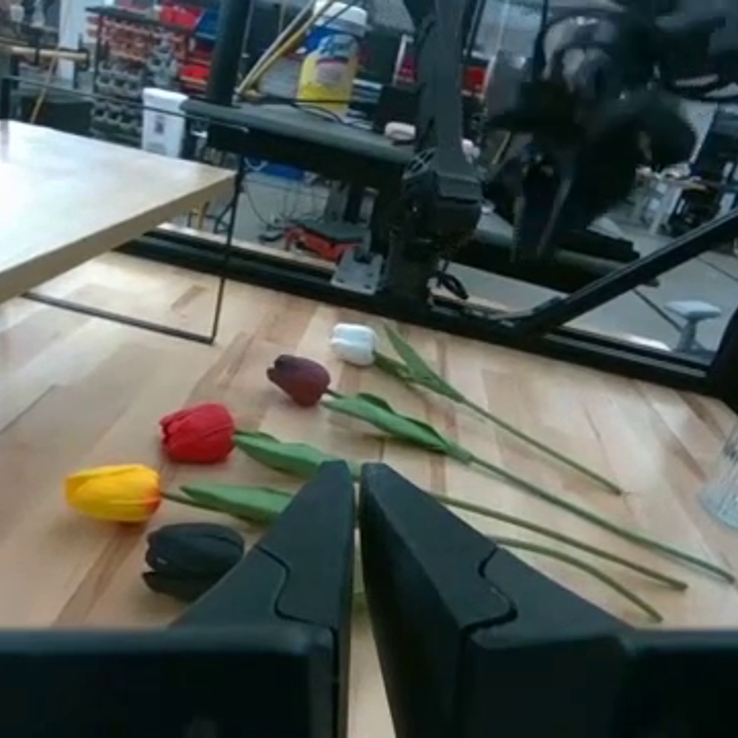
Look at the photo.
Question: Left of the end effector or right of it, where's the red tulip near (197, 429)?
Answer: left

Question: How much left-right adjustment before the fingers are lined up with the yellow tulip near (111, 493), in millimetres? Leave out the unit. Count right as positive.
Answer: -106

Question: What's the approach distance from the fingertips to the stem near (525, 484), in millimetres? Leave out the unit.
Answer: 329

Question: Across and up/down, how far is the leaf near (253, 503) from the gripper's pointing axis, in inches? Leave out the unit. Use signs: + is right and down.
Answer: (-1.4, 5.3)

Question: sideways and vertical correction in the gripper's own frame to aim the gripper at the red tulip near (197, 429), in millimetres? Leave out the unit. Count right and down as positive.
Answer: (-73, 118)

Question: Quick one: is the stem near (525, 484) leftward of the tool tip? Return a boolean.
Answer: false

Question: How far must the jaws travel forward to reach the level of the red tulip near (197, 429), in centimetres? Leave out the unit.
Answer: 28.1

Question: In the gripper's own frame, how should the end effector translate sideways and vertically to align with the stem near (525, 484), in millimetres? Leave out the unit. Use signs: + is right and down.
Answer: (155, 184)

